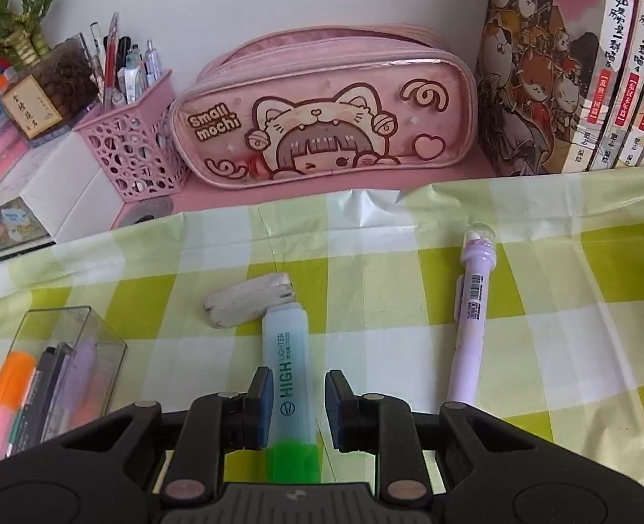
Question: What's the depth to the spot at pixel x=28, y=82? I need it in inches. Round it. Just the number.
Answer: 9

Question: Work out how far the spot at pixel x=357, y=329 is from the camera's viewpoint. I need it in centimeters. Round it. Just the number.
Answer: 20

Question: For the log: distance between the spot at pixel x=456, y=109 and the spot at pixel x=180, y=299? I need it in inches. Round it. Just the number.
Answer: 9

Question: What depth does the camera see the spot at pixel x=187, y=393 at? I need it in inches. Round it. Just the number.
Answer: 7

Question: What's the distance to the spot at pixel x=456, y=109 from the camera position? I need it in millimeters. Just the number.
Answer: 238

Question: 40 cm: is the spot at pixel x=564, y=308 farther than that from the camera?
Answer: nope

